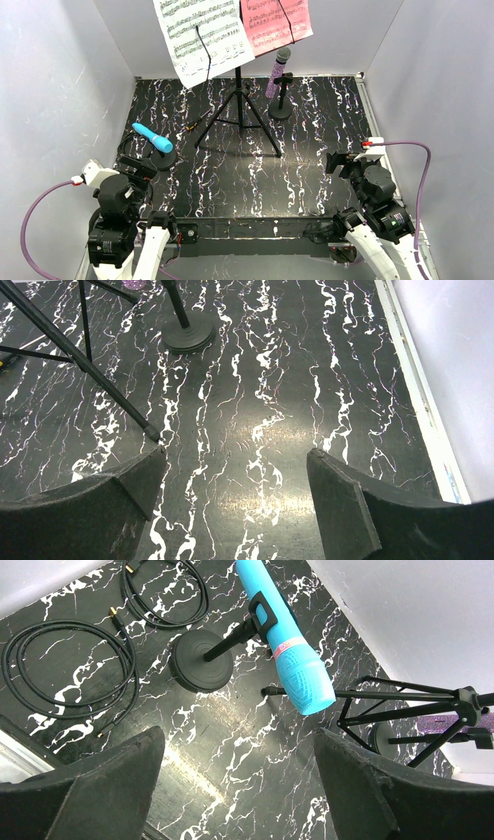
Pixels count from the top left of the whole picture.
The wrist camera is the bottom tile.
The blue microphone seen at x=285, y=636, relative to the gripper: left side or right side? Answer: From what I can see, right.
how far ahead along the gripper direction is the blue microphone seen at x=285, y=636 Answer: Roughly 12.7 centimetres.
